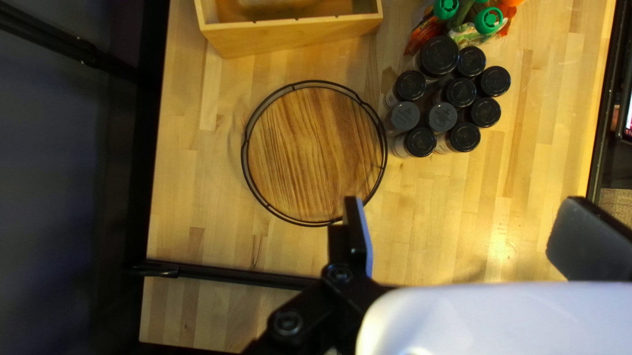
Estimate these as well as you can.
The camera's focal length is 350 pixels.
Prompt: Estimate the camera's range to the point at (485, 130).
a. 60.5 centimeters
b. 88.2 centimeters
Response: a.

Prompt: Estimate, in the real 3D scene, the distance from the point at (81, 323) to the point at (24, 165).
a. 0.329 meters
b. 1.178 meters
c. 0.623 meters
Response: a.

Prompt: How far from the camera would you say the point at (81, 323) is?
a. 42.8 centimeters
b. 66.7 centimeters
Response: b.

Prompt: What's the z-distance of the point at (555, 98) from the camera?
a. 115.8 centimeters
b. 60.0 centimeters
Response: b.

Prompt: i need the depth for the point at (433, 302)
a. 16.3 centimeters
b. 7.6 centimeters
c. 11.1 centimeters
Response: b.

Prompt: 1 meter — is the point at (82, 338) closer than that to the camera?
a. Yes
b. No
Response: a.

